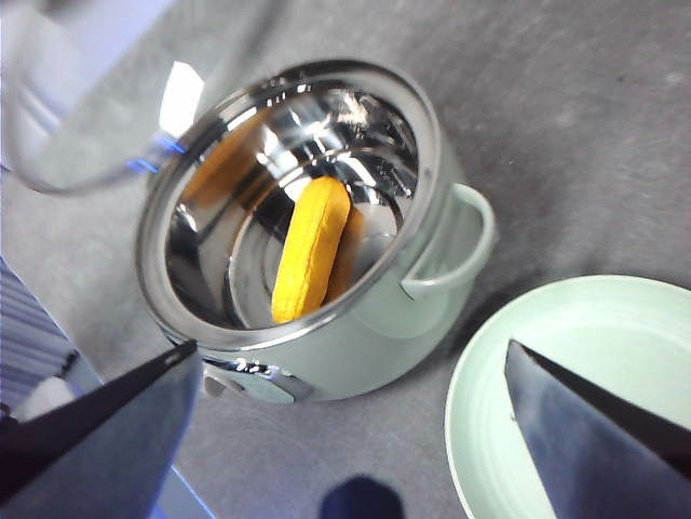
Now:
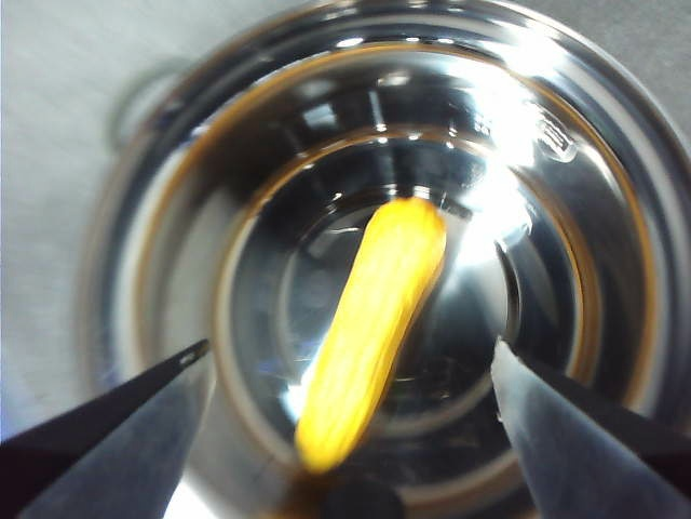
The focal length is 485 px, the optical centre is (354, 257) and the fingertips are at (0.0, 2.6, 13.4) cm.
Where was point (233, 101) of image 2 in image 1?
[214, 145]
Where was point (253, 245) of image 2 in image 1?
[250, 232]
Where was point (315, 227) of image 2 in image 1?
[282, 221]
